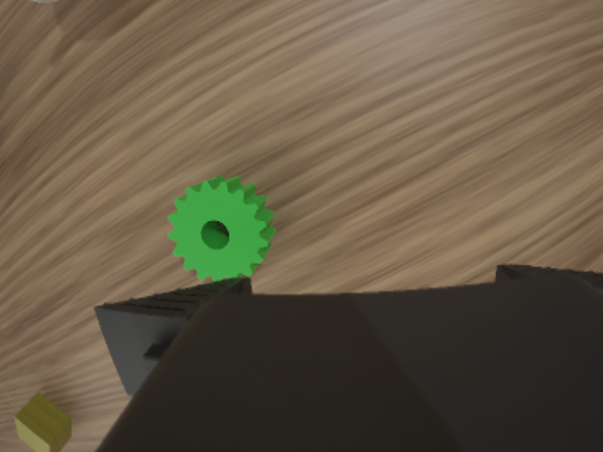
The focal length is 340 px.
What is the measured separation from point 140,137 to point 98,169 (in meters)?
0.04

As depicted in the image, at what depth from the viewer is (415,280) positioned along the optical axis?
16.8 cm

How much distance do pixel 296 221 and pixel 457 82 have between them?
105mm

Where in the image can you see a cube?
(46, 425)

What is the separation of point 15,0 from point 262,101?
0.708ft

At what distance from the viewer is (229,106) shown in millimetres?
154

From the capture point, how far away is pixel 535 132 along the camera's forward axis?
0.14 metres

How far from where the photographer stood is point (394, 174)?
0.16 m

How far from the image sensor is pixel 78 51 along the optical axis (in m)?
0.15

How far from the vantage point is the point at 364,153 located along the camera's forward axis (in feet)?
0.51

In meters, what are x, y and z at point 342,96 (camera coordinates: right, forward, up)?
(0.018, 0.149, 0.060)

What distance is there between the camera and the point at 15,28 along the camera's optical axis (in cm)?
15.1

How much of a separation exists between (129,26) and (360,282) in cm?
18.5

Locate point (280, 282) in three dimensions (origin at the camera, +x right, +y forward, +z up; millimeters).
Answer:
(-11, 174, -29)

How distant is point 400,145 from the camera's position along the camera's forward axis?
152mm

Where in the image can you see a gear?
[212,239]
